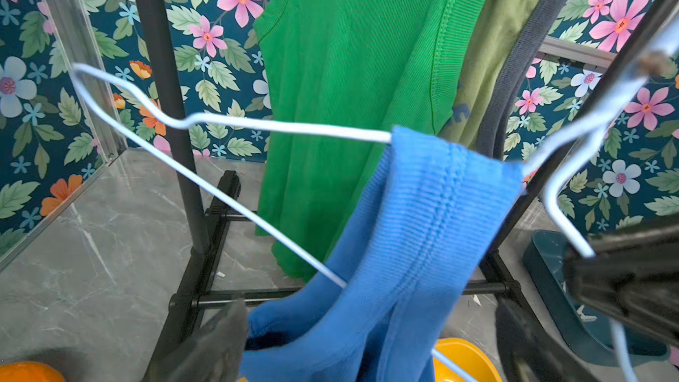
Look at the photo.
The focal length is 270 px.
The move that takes the tool tip to the blue fabric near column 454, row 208, in its own frame, is 27 millimetres right, 31 millimetres up and 15 millimetres forward.
